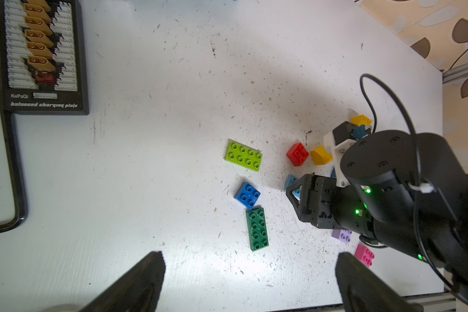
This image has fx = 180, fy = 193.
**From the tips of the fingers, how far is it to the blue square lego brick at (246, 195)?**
20.3 cm

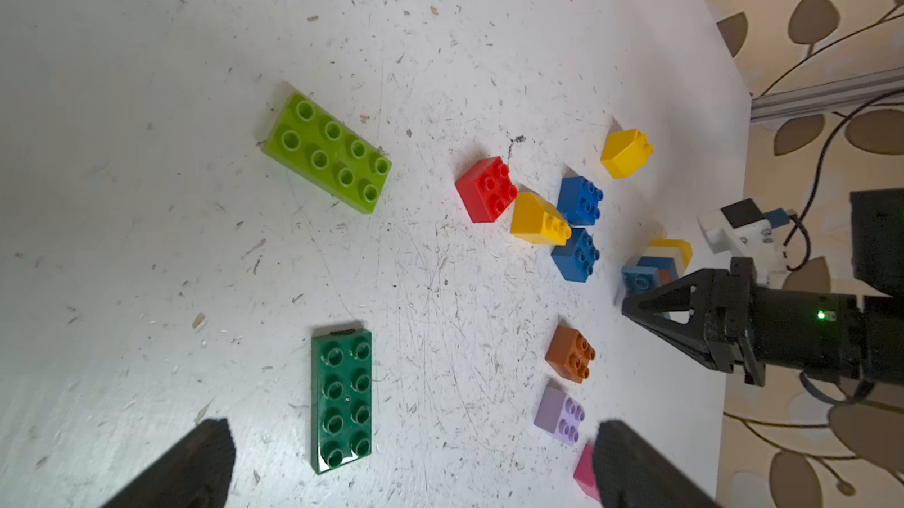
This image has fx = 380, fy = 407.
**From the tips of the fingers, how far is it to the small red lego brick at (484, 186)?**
17.4 cm

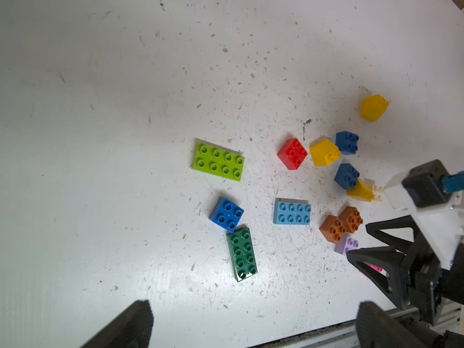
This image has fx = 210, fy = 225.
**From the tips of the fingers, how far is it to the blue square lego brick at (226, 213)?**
17.8 cm

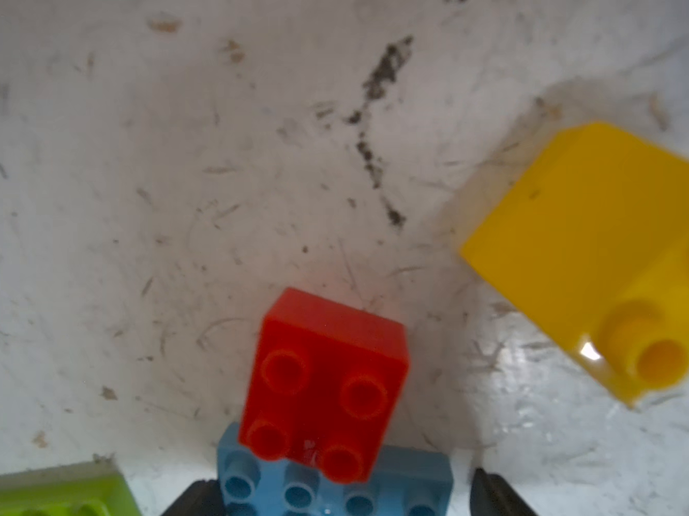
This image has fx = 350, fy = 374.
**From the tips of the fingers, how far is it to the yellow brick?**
8.4 cm

